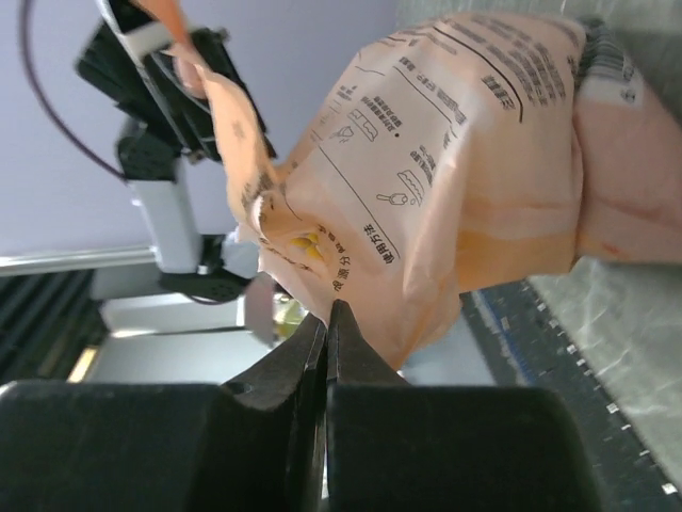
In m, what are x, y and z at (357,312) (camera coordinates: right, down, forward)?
(0.003, 0.020, 0.142)

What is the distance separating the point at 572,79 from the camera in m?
0.17

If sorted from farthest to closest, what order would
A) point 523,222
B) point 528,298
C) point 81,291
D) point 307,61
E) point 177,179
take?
point 81,291 → point 307,61 → point 177,179 → point 528,298 → point 523,222

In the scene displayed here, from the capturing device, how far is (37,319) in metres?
2.98

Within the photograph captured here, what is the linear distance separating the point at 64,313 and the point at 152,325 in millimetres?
702

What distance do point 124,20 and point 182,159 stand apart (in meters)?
0.17

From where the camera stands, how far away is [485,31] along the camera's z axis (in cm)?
17.1

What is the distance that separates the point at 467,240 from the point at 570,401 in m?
0.15

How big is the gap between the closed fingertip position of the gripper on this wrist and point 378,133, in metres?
0.07

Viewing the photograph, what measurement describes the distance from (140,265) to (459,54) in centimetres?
90.2

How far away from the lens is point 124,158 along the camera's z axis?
0.44m

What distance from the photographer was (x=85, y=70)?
38.8 cm

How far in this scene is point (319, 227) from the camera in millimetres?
160

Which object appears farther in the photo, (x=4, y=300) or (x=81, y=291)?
(x=81, y=291)

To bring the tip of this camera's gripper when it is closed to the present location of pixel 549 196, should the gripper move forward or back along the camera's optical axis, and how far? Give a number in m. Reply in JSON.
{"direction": "forward", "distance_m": 0.025}

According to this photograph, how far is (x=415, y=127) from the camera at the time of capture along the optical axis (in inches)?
6.52

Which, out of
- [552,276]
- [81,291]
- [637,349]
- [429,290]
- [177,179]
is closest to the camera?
[429,290]

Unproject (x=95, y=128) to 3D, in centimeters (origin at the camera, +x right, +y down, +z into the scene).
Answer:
(-45.8, -22.6, 74.8)

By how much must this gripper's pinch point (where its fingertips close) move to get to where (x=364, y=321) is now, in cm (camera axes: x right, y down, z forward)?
(1.1, 0.4, -0.8)

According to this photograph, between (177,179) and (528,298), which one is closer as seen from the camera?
(528,298)

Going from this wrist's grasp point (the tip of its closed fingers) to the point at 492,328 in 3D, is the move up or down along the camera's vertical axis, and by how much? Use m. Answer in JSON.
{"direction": "down", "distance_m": 0.047}

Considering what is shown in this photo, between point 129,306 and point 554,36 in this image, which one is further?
point 129,306

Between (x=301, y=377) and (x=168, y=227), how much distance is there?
1.675ft

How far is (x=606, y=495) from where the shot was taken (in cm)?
22.7

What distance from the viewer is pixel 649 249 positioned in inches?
6.84

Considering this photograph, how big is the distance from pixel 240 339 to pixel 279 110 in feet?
7.81

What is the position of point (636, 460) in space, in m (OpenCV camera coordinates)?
(0.142, 0.102, 0.205)
